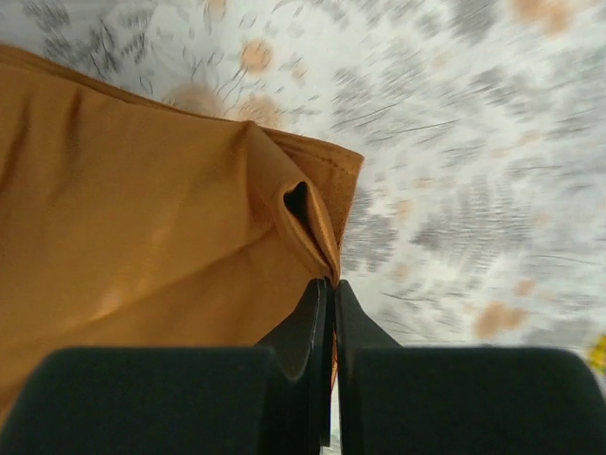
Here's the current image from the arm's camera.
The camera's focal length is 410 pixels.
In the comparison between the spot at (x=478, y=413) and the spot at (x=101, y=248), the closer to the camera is the spot at (x=478, y=413).
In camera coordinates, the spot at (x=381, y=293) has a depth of 353 mm.
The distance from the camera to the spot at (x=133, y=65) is 232 mm.
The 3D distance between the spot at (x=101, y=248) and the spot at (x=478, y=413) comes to 243 mm.
